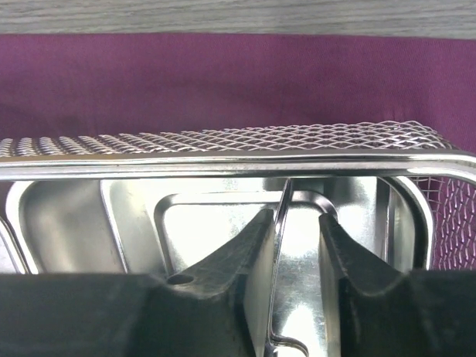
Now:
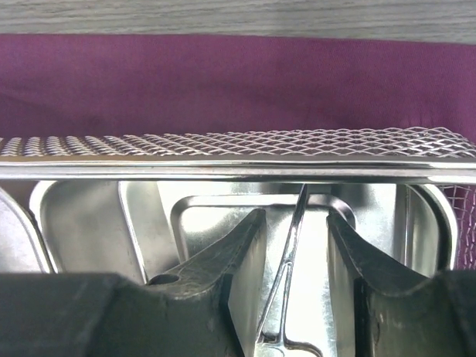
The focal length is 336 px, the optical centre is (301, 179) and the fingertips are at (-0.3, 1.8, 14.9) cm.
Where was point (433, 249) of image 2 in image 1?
[410, 243]
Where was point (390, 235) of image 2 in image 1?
[372, 230]
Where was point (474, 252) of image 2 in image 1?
[449, 243]
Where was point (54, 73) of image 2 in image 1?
[24, 73]
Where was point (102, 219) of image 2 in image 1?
[83, 218]
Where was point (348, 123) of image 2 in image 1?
[322, 118]
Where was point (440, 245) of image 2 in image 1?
[417, 238]
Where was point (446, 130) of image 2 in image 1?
[416, 123]
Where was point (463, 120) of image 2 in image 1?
[434, 113]
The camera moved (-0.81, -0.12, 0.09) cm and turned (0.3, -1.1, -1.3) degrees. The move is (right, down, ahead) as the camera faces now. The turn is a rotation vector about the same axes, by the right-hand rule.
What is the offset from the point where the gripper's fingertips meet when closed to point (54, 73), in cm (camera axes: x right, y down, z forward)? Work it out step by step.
Match in image 1: (24, 73)
Lens distortion: small
Corrected for the turn = (24, 73) rotated by (-0.3, 1.1, 1.3) degrees = (38, 70)
Shift in x = 38 − 54 = -16 px
Pixels from centre = 38 − 301 = -263 px
Depth = (focal length × move right − pixels from centre × move ahead) ÷ shift = (336 × (-0.81) − (-263) × 0.09) ÷ (-16) = (-272.16 − (-23.67)) ÷ (-16) = -248.49 ÷ (-16) = 15.5 cm
Right of the camera ≈ -11.6 cm
Down from the camera ≈ -5.0 cm
Offset = (right, down, depth) − fingertips = (-11.6, -5.0, 15.5) − (-0.3, 1.8, 14.9) = (-11.3, -6.8, 0.6) cm
Between the fingers? no
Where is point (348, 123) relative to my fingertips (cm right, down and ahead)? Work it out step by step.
Match in image 1: (322, 118)
Lens distortion: small
Corrected for the turn = (322, 118) rotated by (-0.3, 1.1, 1.3) degrees = (330, 120)
Shift in x = 330 − 348 = -18 px
Pixels from centre = 330 − 301 = 29 px
Depth = (focal length × move right − pixels from centre × move ahead) ÷ shift = (336 × (-0.81) − 29 × 0.09) ÷ (-18) = (-272.16 − 2.61) ÷ (-18) = -274.77 ÷ (-18) = 15.3 cm
Right of the camera = (x − centre x) × depth ÷ focal length = (348 − 301) × 15.3 ÷ 336 = 2.1 cm
Down from the camera = (y − centre y) × depth ÷ focal length = (123 − 179) × 15.3 ÷ 336 = -2.6 cm
Offset = (right, down, depth) − fingertips = (2.1, -2.6, 15.3) − (-0.3, 1.8, 14.9) = (2.4, -4.4, 0.4) cm
Between the fingers? no
